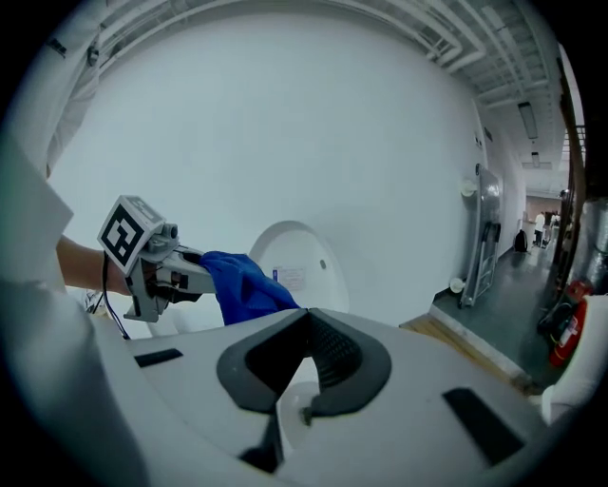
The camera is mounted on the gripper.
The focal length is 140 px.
How far away does the surface at [239, 121] sit from the point where this was shot?
[A] 49.5 cm [B] 108.4 cm
Answer: [A]
Looking at this photo, would you say the surface at [219, 290] is nearer to the camera than the surface at [351, 278]?
[A] Yes [B] No
Answer: [A]
What's the distance to the surface at [203, 201] from the camera position?
[A] 103.1 cm [B] 380.7 cm [C] 198.1 cm [D] 53.7 cm
Answer: [D]
